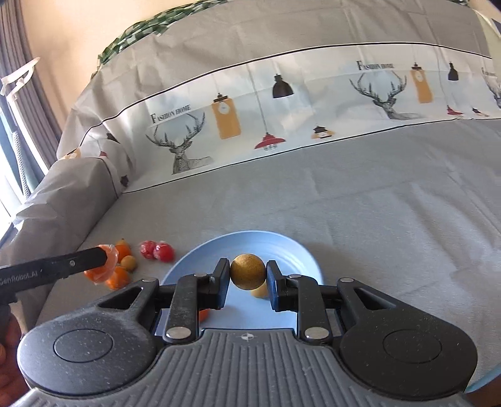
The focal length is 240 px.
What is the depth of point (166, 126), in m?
0.628
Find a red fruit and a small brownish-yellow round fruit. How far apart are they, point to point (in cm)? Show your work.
Red fruit: at (162, 252), depth: about 34.0 cm
Small brownish-yellow round fruit: at (247, 270), depth: about 13.4 cm
Offset in the image plane: about 13.4 cm
Depth offset = 34.0 - 13.4 = 20.6 cm
Straight-line distance = sqrt(offset in the image plane^2 + depth offset^2) = sqrt(13.4^2 + 20.6^2) = 24.6 cm
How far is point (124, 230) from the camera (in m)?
0.453
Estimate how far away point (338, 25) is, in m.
0.460
